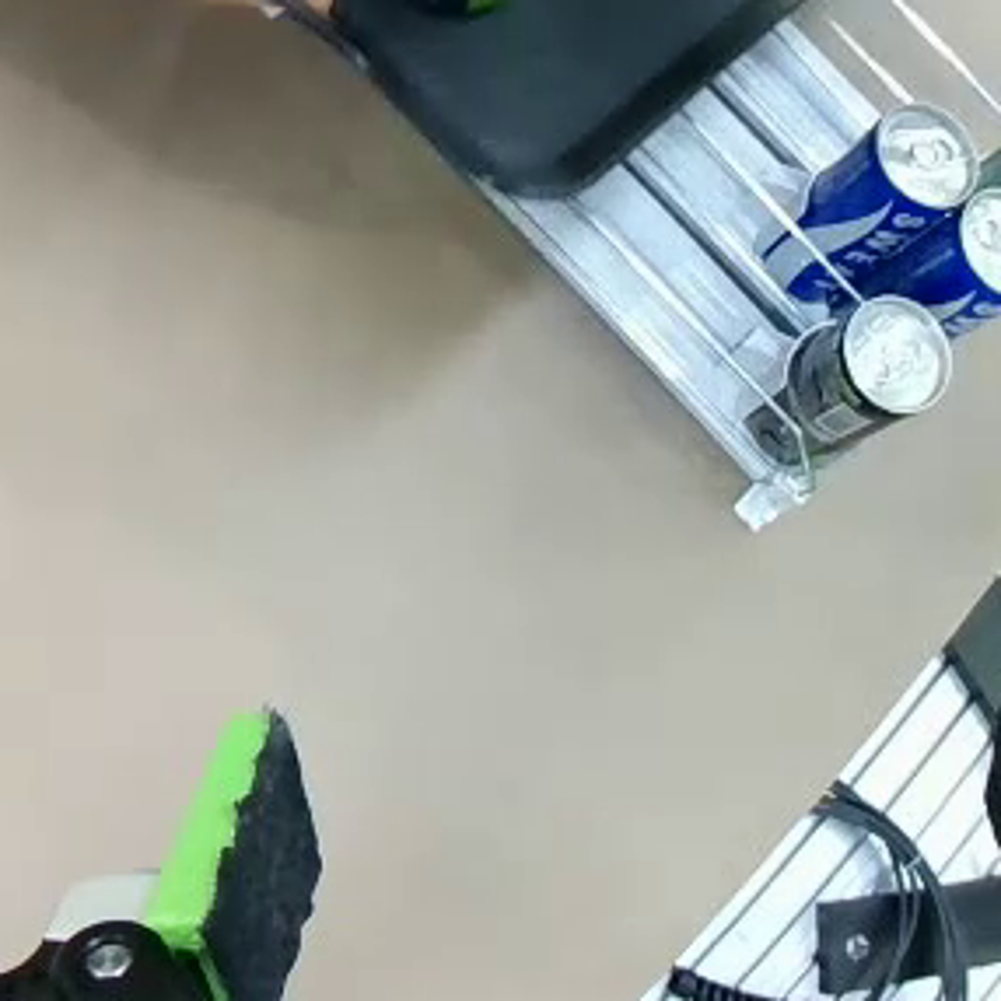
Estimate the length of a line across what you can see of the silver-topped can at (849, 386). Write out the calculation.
Actual size: about 5.2 cm
Edge pixels: (822, 323), (869, 433)
Size in pixels = sqrt((869 - 822)^2 + (433 - 323)^2) = 120 px
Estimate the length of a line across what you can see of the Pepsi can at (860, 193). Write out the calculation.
Actual size: about 5.0 cm
Edge pixels: (834, 164), (906, 246)
Size in pixels = sqrt((906 - 834)^2 + (246 - 164)^2) = 109 px
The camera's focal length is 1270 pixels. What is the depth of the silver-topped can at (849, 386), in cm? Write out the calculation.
Depth = focal length * actual size / size in pixels = 1270 * 5.2 / 120 = 55.0 cm
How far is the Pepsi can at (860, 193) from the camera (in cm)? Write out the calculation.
Depth = focal length * actual size / size in pixels = 1270 * 5.0 / 109 = 58.3 cm
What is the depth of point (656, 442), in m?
0.62
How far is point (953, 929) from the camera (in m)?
0.72
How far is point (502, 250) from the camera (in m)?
0.63
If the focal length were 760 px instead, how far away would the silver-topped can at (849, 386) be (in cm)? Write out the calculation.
Depth = focal length * actual size / size in pixels = 760 * 5.2 / 120 = 32.9 cm
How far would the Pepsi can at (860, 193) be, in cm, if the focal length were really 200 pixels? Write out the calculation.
Depth = focal length * actual size / size in pixels = 200 * 5.0 / 109 = 9.2 cm
